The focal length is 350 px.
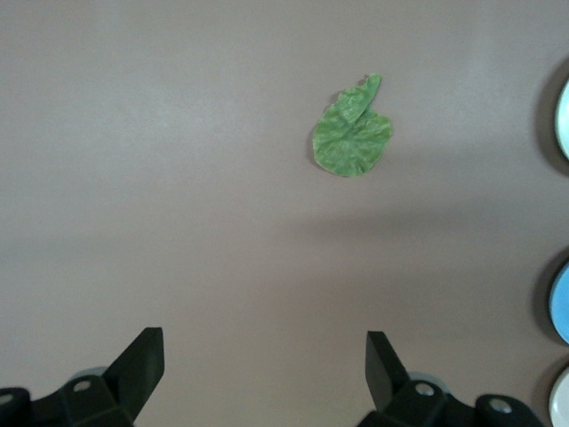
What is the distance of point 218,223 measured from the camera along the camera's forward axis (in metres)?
0.535

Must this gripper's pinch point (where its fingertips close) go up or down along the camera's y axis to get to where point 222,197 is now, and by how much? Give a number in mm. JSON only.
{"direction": "up", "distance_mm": 92}

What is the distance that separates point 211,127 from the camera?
19.93 inches

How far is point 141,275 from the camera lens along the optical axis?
21.69 inches

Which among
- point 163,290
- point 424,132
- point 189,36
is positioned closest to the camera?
point 189,36

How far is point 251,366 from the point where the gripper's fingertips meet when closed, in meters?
0.467

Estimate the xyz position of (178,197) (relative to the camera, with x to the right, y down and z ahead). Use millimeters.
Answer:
(-167, -31, 526)

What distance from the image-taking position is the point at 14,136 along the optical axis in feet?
1.656

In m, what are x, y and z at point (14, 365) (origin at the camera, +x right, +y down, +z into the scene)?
(-0.463, 0.251, 0.581)

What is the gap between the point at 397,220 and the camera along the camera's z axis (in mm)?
539

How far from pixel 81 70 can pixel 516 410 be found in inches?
23.32

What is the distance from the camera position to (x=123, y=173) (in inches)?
20.38

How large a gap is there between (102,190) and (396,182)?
1.475ft

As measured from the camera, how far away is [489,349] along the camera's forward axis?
587 millimetres

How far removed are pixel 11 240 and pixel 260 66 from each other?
0.472 meters

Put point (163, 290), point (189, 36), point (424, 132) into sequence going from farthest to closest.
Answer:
point (163, 290)
point (424, 132)
point (189, 36)

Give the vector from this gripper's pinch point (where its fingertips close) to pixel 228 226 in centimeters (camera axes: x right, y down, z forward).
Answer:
(-8.2, -4.8, 37.2)

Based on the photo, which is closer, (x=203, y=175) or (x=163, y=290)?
(x=203, y=175)

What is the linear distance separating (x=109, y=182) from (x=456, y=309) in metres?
0.591

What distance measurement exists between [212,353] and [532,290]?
1.793 ft

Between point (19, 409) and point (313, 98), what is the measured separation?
47.6 centimetres

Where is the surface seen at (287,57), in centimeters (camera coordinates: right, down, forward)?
(0.0, -22.7, 48.8)

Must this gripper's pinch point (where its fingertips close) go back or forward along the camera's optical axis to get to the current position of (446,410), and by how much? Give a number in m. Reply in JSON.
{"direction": "back", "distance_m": 0.065}

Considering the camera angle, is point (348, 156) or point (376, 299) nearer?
point (348, 156)

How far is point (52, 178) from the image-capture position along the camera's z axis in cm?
51.8

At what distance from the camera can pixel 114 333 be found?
1.874ft
